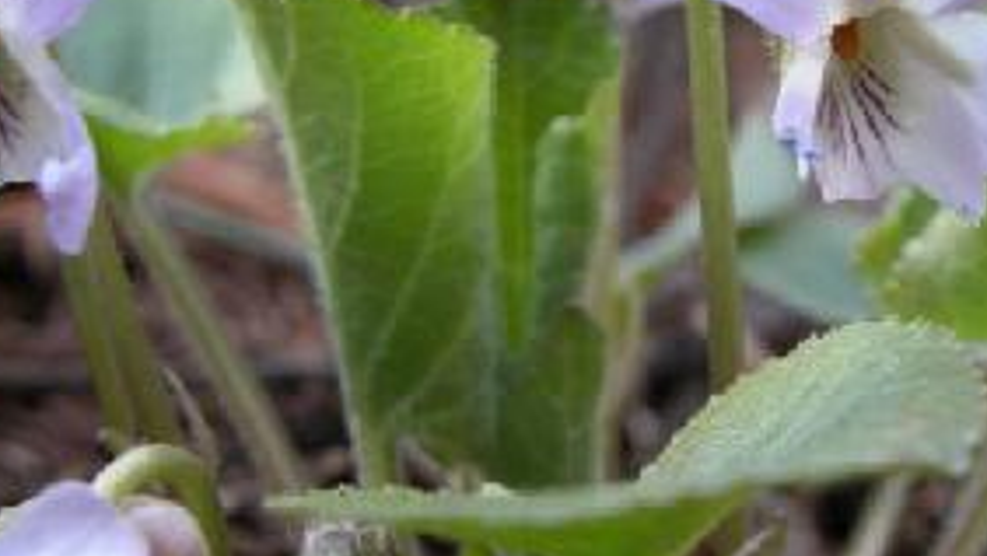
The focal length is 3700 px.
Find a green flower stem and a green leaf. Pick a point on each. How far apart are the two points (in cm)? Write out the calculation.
Green flower stem: pixel (715, 183), depth ≈ 15.4 cm
Green leaf: pixel (726, 456), depth ≈ 12.9 cm
Difference across the image ≈ 0.9 cm
Depth difference = 15.4 - 12.9 = 2.5 cm
Straight-line distance = √(difference across the image² + depth difference²) = √(0.9² + 2.5²) = 2.7 cm
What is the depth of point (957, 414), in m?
0.12
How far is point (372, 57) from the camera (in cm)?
15.5
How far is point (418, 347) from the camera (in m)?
0.16
